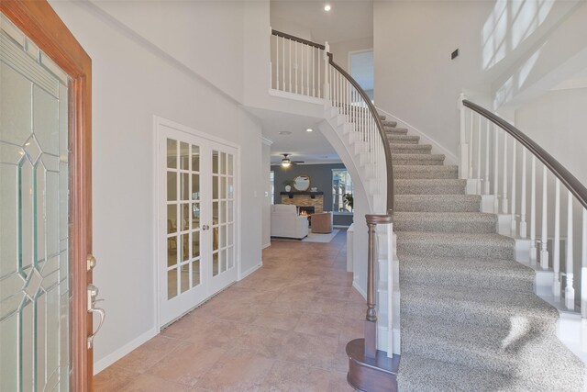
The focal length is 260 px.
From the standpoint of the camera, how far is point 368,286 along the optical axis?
1.88 m

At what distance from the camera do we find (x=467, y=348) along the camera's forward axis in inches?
66.6

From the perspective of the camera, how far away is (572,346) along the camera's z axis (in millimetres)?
1673

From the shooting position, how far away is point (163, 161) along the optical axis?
2662 mm

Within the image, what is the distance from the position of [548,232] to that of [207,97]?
14.2 feet

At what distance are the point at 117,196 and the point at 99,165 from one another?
0.92ft

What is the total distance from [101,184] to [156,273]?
1000 millimetres

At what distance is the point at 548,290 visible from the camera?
2.00 meters

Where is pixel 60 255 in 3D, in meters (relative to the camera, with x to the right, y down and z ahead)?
(-0.89, 0.23, 1.02)

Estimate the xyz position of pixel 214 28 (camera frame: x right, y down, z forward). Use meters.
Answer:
(-1.00, -2.11, 3.33)

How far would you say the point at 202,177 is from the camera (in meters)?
3.25

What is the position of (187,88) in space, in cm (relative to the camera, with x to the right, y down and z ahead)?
(-119, -121, 297)

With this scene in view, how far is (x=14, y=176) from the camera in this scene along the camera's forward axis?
0.80 meters

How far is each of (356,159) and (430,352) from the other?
2.61 meters

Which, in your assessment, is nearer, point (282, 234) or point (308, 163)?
point (282, 234)

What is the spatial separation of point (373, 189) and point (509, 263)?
1394mm

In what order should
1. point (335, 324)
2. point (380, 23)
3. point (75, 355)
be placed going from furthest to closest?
1. point (380, 23)
2. point (335, 324)
3. point (75, 355)

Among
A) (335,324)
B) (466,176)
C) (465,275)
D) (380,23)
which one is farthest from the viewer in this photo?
(380,23)

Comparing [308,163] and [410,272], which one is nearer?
[410,272]

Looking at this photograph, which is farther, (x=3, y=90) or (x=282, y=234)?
(x=282, y=234)

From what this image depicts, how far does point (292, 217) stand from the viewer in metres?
7.50

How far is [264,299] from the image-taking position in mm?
3336

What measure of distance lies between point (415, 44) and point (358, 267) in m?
4.13
